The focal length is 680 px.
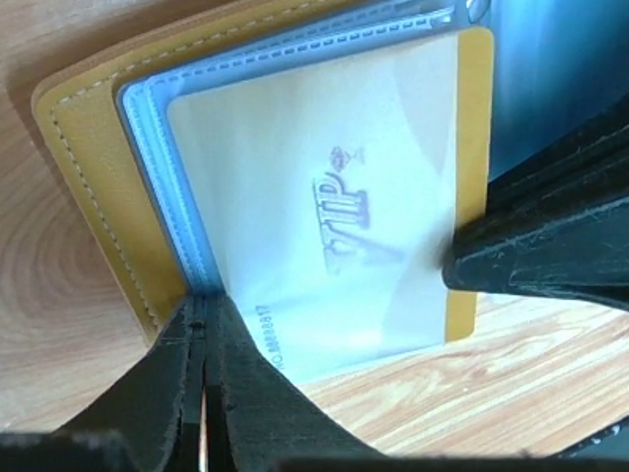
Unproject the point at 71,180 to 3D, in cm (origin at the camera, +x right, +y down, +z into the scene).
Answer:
(-4.3, -1.0, 11.6)

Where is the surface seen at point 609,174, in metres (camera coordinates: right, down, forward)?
(0.051, -0.011, 0.129)

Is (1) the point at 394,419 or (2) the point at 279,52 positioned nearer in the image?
(2) the point at 279,52

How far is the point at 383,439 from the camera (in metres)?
0.223

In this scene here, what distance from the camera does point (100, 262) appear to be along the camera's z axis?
0.133 metres

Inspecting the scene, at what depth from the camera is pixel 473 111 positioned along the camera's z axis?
131mm

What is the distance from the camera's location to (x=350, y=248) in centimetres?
14.2

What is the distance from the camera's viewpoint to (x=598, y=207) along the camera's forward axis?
0.419 ft

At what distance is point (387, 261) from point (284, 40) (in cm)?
5.4

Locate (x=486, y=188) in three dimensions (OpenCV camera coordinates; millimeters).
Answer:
(33, -9, 142)

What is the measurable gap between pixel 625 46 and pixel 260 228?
3.31 inches

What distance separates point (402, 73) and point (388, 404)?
0.122 metres

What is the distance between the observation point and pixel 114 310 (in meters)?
0.141

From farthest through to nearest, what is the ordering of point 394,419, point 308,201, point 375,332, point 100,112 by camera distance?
point 394,419
point 375,332
point 308,201
point 100,112

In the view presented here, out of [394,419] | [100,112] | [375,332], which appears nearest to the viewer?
[100,112]

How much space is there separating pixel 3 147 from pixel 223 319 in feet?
0.161

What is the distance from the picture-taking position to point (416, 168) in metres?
0.133

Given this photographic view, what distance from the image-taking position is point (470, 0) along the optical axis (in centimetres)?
12.6

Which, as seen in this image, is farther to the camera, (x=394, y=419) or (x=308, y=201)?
(x=394, y=419)

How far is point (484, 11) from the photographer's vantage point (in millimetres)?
129

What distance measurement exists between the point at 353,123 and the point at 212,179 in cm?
2.7

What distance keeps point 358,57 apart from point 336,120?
0.012m

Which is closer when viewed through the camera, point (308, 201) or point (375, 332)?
point (308, 201)
